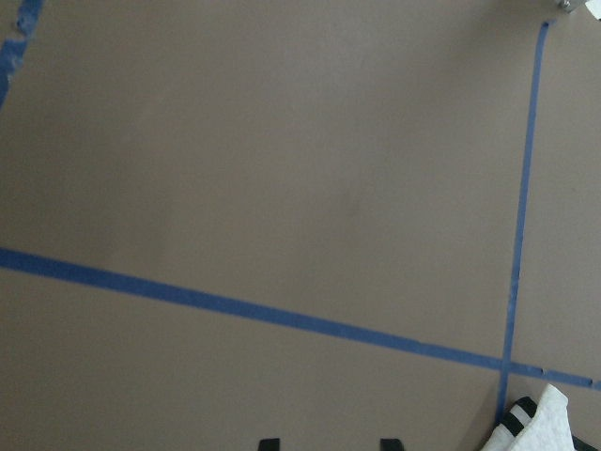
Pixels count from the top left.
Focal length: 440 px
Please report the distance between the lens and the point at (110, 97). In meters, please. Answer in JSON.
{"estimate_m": 0.245}
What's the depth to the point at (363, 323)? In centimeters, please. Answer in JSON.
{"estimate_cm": 30.5}
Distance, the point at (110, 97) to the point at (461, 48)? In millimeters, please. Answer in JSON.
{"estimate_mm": 292}
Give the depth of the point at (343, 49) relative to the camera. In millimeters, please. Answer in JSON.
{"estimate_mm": 321}
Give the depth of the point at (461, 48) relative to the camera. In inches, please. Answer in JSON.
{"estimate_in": 14.9}
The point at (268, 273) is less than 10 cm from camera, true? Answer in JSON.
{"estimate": false}
